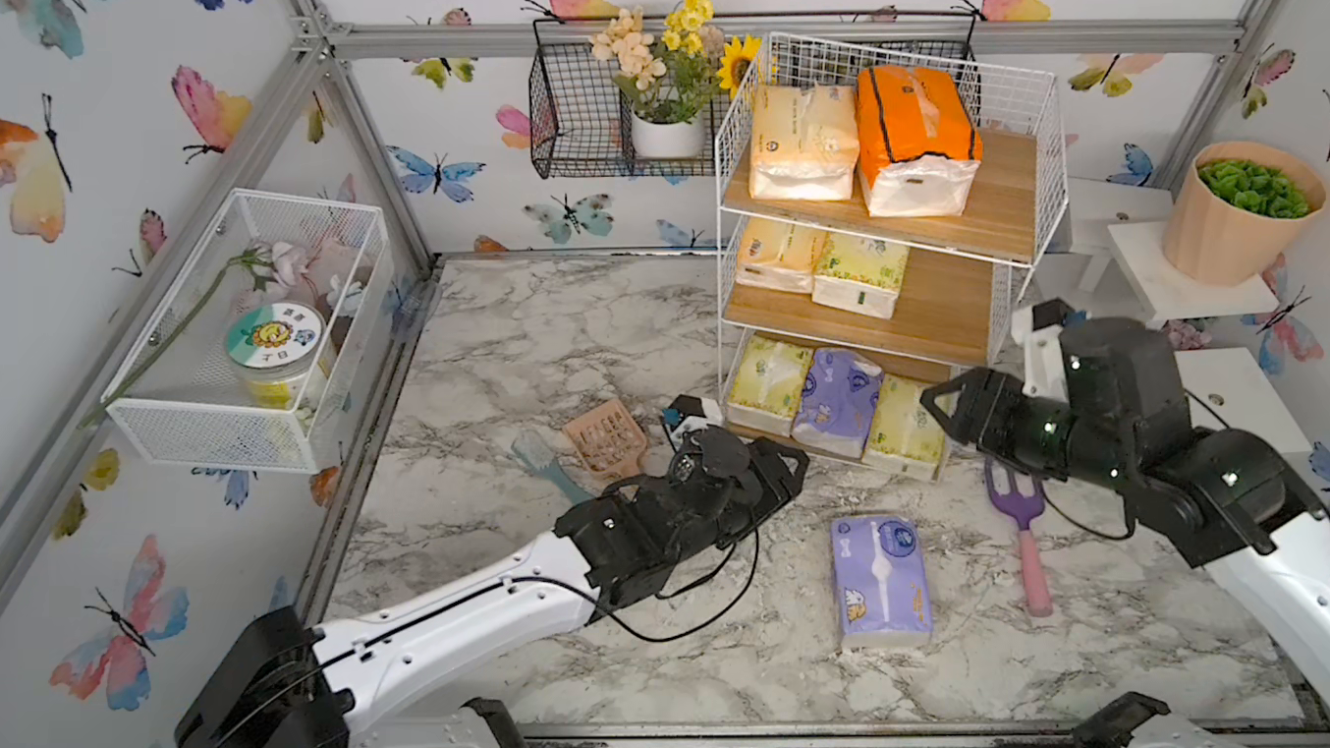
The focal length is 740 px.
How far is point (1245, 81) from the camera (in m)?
0.979
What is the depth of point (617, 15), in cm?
85.8
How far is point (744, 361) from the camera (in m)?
1.019
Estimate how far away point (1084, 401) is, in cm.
52.3
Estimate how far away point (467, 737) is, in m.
0.610
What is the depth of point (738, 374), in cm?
100.2
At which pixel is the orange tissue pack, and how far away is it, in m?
(917, 147), 0.656 m
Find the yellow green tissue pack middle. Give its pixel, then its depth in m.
(851, 273), 0.800 m
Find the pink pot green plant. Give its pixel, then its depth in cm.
(1239, 210), 78.8 cm
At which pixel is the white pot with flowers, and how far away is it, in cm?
(678, 64), 86.7 cm
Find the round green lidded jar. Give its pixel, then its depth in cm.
(271, 347), 65.8 cm
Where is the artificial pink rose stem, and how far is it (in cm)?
(278, 265), 76.5 cm
